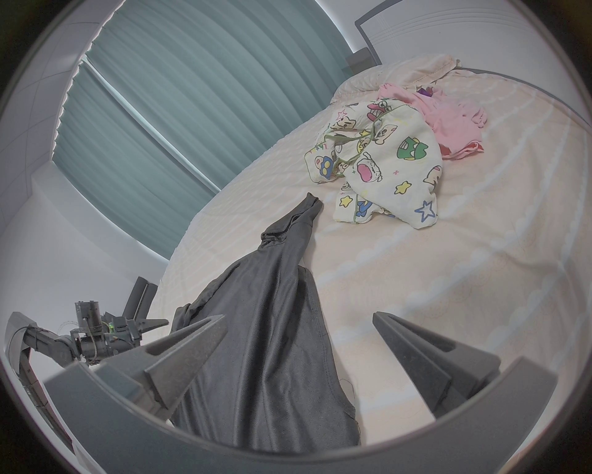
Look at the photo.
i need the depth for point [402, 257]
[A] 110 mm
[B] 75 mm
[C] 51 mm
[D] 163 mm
D
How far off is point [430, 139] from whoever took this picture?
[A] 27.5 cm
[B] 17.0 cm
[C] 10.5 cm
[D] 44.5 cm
B
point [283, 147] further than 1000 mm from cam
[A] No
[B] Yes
A
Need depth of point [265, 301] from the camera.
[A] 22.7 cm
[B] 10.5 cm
A
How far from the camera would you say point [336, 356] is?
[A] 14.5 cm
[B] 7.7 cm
A
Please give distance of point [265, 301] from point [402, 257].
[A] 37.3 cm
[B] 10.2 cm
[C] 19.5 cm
C
